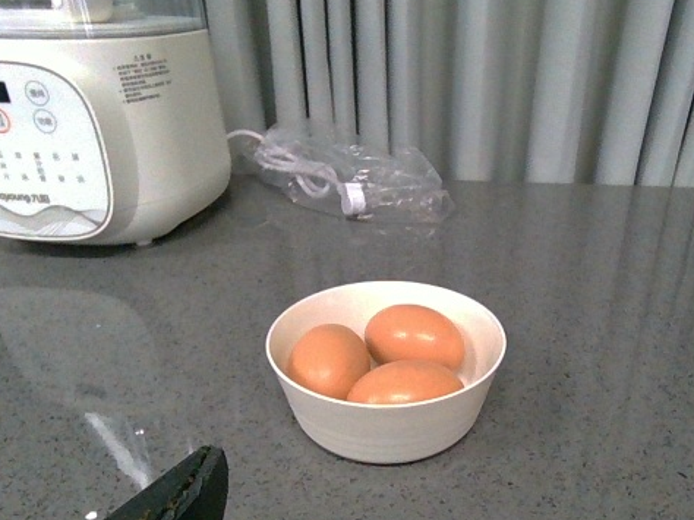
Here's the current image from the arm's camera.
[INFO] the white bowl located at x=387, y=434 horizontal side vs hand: Left.
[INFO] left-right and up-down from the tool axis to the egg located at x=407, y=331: Left by 0.8 centimeters and down by 8.4 centimeters.
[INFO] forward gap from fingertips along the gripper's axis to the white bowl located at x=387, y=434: 12.4 centimeters.
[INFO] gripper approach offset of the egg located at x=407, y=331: 19.4 centimeters.
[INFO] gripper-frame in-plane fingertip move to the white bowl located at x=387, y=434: Left by 1.7 centimeters and down by 9.6 centimeters.
